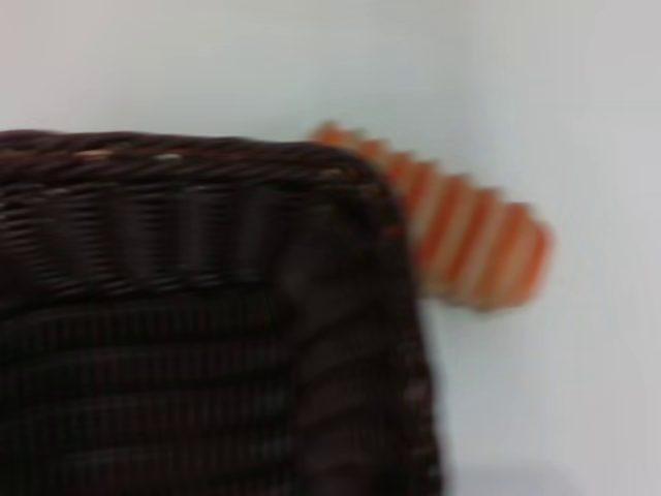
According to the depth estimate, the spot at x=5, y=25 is 357 millimetres from the camera.
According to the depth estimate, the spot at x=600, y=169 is 389 millimetres from the camera.
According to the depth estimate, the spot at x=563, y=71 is 397 millimetres from the camera.
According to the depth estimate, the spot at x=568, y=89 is 397 millimetres from the camera.
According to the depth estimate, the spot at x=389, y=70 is 376 millimetres from the camera.
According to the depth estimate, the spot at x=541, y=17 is 399 millimetres from the camera.
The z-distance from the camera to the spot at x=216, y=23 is 373 millimetres.
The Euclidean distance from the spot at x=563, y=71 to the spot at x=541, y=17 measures 38 millimetres.
